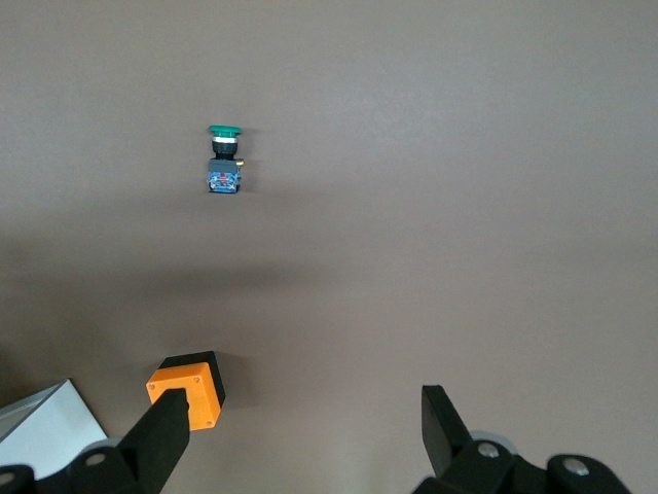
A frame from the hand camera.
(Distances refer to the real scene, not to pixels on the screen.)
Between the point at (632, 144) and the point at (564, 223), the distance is 125 mm.
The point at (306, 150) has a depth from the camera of 494 mm.
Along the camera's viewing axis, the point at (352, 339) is 558 mm out.
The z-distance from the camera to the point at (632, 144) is 500 mm.
